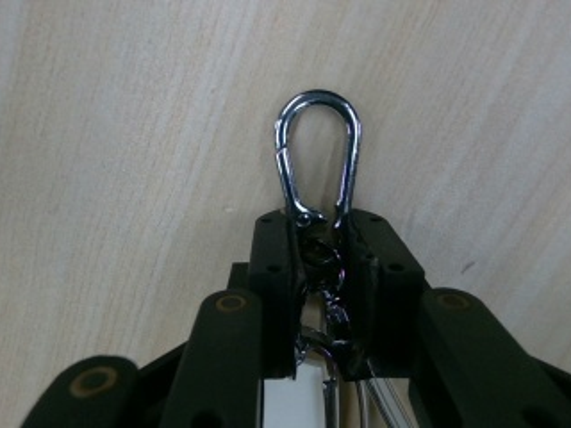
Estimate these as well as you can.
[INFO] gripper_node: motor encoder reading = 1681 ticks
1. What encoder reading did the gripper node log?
The gripper node logged an encoder reading of 1681 ticks.
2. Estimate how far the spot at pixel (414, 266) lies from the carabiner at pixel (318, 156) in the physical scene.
1.7 in
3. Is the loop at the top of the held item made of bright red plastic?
No, it's shiny silver metal.
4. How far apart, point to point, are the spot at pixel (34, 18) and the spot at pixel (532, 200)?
5.3 in
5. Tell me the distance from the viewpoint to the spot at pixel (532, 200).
4.1 in
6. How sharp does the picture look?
A bit soft and grainy.
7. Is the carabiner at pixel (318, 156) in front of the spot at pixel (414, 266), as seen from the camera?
no
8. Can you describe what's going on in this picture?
Two black gripper fingers are closed around a shiny metal clip, with its rounded loop pointing away from them. More metal parts and something white can be seen between the fingers. Underneath is a pale surface with a wood-grain pattern.
